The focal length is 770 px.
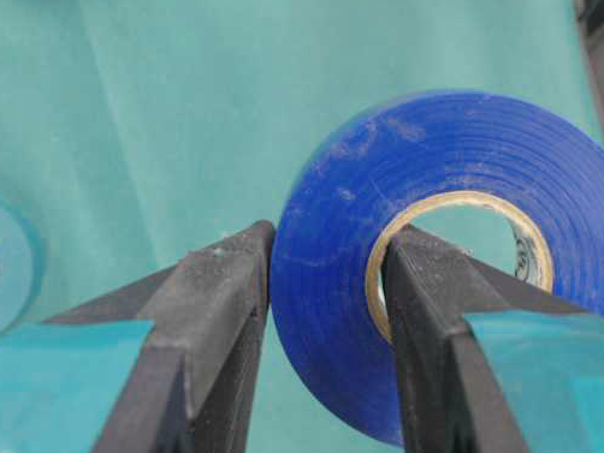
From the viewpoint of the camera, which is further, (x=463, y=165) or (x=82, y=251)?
(x=82, y=251)

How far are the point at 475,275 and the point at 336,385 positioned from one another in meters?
0.05

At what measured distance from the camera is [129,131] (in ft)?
1.24

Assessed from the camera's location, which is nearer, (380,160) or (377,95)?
(380,160)

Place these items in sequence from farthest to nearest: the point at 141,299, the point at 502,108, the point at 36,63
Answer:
the point at 36,63 → the point at 502,108 → the point at 141,299

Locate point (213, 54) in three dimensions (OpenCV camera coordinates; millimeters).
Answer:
(-43, -84, 381)

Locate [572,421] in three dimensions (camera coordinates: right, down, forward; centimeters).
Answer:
(2.5, 1.8, 7.0)

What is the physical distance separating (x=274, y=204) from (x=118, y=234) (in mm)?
77

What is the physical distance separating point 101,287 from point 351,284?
0.26 metres

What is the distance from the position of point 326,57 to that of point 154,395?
325 mm

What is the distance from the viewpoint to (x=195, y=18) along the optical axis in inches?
14.99

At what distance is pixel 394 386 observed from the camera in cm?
14.7

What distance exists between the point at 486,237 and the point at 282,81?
12.7 cm

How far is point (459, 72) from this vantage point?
38.7 centimetres

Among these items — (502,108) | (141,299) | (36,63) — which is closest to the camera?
(141,299)

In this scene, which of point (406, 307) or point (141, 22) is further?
point (141, 22)

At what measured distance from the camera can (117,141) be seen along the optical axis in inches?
14.88

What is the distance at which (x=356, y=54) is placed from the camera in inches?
15.14

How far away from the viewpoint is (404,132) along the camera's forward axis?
0.13 meters

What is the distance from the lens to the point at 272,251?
0.457ft

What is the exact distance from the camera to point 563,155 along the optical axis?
13.5cm

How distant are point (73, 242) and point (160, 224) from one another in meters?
0.04

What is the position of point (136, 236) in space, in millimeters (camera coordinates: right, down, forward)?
(-80, 5, 378)
